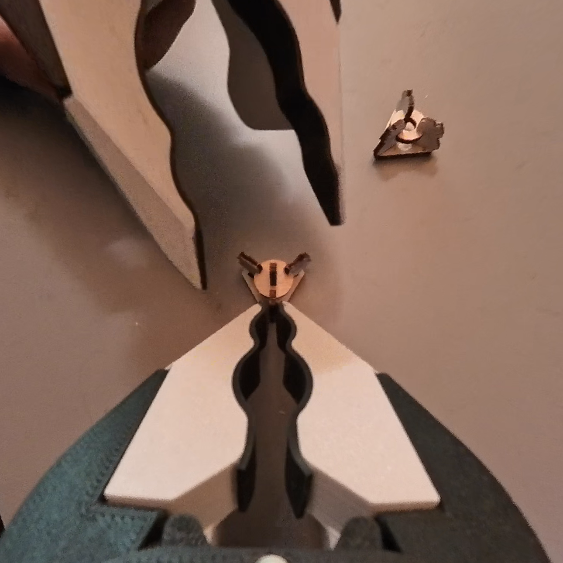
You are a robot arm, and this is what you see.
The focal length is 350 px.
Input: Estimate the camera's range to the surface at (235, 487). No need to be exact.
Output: 0.06 m
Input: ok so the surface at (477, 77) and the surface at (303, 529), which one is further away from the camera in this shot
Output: The surface at (477, 77)
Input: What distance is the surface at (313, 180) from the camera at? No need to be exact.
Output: 0.15 m
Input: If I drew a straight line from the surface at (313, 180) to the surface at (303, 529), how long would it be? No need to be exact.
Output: 0.14 m
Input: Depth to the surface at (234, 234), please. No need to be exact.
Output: 0.18 m
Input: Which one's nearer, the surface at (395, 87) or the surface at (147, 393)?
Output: The surface at (147, 393)
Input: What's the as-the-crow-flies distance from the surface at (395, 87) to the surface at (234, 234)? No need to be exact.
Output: 0.12 m
